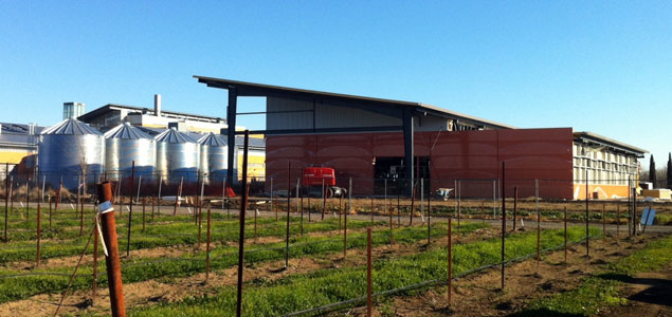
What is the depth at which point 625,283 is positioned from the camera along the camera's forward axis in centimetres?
1216

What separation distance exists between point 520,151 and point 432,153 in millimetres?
7784

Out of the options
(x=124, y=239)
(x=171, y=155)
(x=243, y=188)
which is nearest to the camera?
(x=243, y=188)

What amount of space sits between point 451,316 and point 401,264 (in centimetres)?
391

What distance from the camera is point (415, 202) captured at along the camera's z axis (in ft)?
131

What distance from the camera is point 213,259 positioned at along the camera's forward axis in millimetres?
13844

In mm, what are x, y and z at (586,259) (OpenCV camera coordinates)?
(7205, 2903, 16000)

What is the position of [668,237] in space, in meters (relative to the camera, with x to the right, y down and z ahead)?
(13.18, 3.13, 22.09)

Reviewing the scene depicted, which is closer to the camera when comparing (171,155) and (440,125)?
(440,125)

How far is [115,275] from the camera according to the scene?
424 cm

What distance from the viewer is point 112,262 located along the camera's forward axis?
13.8 feet

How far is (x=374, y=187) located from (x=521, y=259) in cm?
3521

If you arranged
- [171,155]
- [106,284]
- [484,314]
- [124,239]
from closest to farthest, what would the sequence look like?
[484,314] < [106,284] < [124,239] < [171,155]

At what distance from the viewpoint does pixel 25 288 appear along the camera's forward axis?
1059 centimetres

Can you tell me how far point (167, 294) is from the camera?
34.4 feet

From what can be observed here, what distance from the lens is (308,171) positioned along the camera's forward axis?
4941cm

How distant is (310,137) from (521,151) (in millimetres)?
20516

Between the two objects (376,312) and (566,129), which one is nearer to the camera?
(376,312)

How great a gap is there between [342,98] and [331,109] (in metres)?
4.86

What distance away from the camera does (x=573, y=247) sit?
18.6 metres

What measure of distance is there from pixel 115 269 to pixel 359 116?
51.4 meters

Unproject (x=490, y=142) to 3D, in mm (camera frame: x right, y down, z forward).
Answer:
(13480, -1431, 48594)
